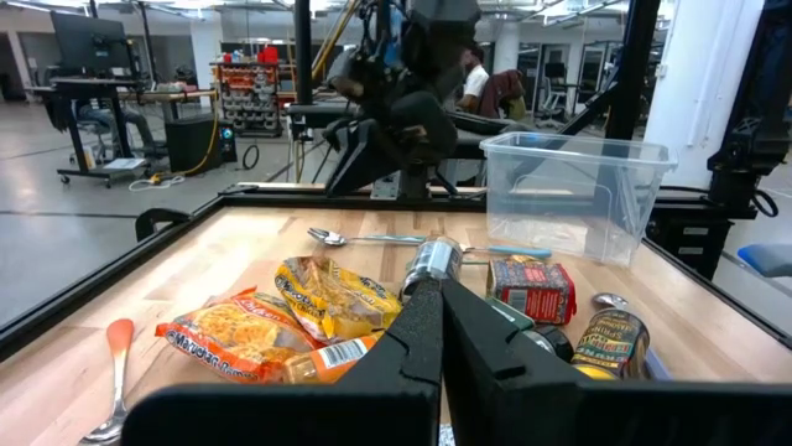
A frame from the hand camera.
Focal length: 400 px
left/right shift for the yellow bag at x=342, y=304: Left by 6.1 centimetres
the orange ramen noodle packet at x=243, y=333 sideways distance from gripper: Left by 14.1 centimetres
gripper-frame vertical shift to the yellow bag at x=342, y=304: Down by 12.6 centimetres
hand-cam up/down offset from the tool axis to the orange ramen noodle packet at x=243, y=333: Down by 14.2 centimetres
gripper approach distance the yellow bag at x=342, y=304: 20.8 centimetres
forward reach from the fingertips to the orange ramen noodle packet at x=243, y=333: 18.5 centimetres
